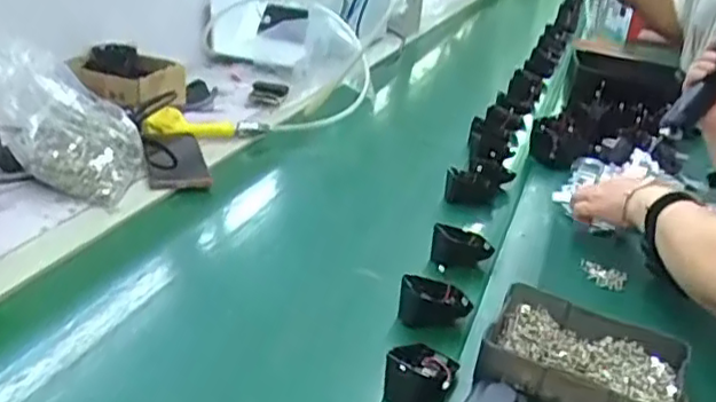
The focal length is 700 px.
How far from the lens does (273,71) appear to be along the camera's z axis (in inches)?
55.78

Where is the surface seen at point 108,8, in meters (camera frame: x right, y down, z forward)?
(-0.494, -0.381, 1.395)

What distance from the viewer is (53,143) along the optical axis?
0.84 metres

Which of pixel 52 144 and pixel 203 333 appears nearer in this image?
pixel 203 333

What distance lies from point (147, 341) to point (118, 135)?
1.062 feet

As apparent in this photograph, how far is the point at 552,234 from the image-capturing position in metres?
0.94

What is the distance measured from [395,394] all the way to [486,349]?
0.266 ft

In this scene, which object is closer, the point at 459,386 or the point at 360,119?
the point at 459,386

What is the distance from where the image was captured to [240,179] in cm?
108.9

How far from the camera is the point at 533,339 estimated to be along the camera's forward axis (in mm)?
625

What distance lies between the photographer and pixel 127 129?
0.89m

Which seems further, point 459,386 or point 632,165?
point 632,165

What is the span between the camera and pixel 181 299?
2.251ft

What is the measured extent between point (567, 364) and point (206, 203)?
1.665ft

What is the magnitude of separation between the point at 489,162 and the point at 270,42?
634mm

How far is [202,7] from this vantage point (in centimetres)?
139.4

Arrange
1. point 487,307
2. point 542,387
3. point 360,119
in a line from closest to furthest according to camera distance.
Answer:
point 542,387 → point 487,307 → point 360,119

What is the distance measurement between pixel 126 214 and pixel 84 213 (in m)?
0.05

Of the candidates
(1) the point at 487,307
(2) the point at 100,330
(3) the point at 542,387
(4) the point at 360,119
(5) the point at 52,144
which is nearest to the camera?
(3) the point at 542,387

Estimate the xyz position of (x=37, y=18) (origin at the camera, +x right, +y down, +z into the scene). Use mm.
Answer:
(-648, -368, 1425)

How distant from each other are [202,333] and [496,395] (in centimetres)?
29.4

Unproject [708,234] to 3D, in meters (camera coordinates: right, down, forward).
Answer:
(0.323, 0.031, 0.645)

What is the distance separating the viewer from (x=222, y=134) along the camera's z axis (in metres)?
1.07
